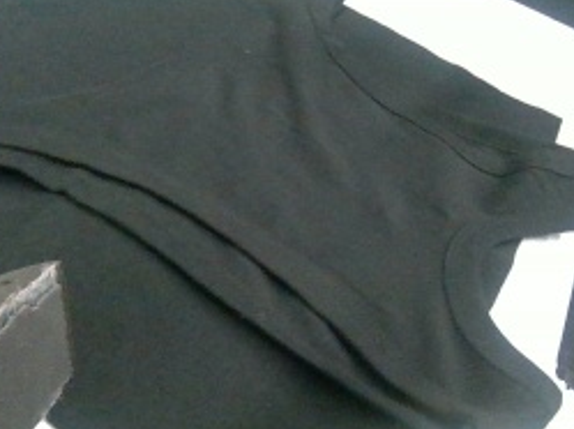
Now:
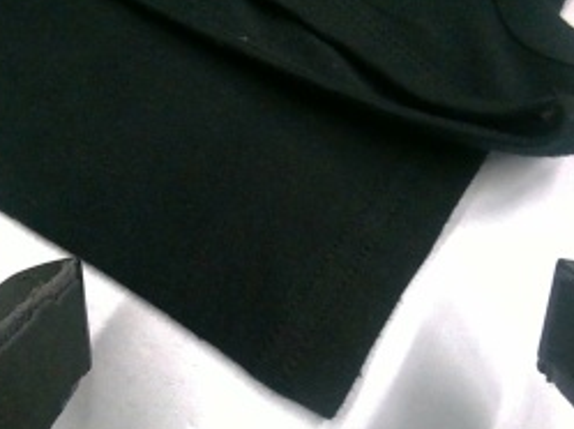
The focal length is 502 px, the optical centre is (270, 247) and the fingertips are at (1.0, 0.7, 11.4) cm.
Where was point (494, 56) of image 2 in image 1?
[442, 343]
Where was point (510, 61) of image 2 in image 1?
[453, 350]
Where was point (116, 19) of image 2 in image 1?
[168, 282]
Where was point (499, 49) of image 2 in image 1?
[446, 337]
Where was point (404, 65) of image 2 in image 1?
[375, 345]
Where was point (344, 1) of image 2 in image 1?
[336, 285]
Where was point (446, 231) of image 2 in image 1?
out of view
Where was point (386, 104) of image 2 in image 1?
[357, 384]
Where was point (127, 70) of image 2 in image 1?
[172, 326]
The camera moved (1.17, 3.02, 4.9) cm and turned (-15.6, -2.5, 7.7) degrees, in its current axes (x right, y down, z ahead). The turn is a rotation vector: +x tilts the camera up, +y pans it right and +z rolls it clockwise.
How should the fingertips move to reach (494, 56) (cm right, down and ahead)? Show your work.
In image 1: (442, 343)
Lens distortion: small
With the camera's turn undone = (442, 343) rotated by (15.6, 2.5, -7.7) degrees = (468, 180)
Disparity in y = 180 - 56 = 124 px
Pixels from centre = 180 - 247 = -67 px
Depth = (focal length * move down - pixels from centre * move ahead) / disparity = (502 * 3.02 - (-67) * 4.9) / 124 = (1516.04 - (-328.3)) / 124 = 1844.34 / 124 = 14.9 cm
Right of the camera = (x - centre x) * depth / focal length = (494 - 270) * 14.9 / 502 = 6.6 cm
Down from the camera = (y - centre y) * depth / focal length = (56 - 247) * 14.9 / 502 = -5.7 cm
Offset = (right, down, depth) - fingertips = (6.6, -5.7, 14.9) - (1.0, 0.7, 11.4) = (5.6, -6.4, 3.5) cm
Between the fingers? no
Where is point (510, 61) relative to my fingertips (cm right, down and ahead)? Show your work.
In image 1: (453, 350)
Lens distortion: small
With the camera's turn undone = (453, 350) rotated by (15.6, 2.5, -7.7) degrees = (479, 186)
Disparity in y = 186 - 61 = 125 px
Pixels from centre = 186 - 247 = -61 px
Depth = (focal length * move down - pixels from centre * move ahead) / disparity = (502 * 3.02 - (-61) * 4.9) / 125 = (1516.04 - (-298.9)) / 125 = 1814.94 / 125 = 14.5 cm
Right of the camera = (x - centre x) * depth / focal length = (510 - 270) * 14.5 / 502 = 6.9 cm
Down from the camera = (y - centre y) * depth / focal length = (61 - 247) * 14.5 / 502 = -5.4 cm
Offset = (right, down, depth) - fingertips = (6.9, -5.4, 14.5) - (1.0, 0.7, 11.4) = (5.9, -6.1, 3.1) cm
Between the fingers? no
